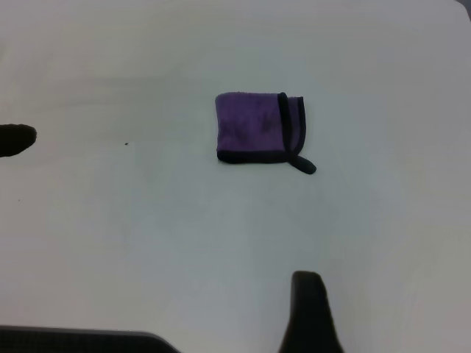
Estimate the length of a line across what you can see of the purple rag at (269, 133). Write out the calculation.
Actual size ≈ 11.4 cm
Endpoints: (218, 133), (305, 133)
Size in the image = 305 − 218 = 87 px
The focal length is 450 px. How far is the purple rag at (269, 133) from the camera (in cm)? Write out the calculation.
Distance = focal length × actual size ÷ size in the image = 450 × 11.4 ÷ 87 = 59.0 cm
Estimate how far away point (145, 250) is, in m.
0.511
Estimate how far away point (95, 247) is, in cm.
51.4
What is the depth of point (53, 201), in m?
0.548
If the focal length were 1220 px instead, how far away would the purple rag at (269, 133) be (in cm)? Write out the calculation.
Distance = focal length × actual size ÷ size in the image = 1220 × 11.4 ÷ 87 = 159.9 cm
